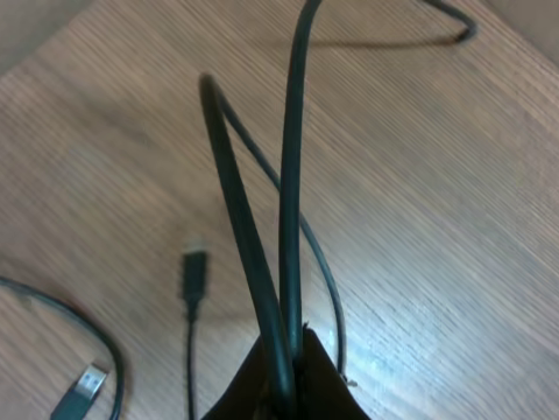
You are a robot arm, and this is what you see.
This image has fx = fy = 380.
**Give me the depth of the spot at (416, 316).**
approximately 25.4 cm

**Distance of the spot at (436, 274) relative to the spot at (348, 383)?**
approximately 9.4 cm

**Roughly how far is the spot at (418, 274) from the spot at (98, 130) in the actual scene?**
approximately 24.0 cm

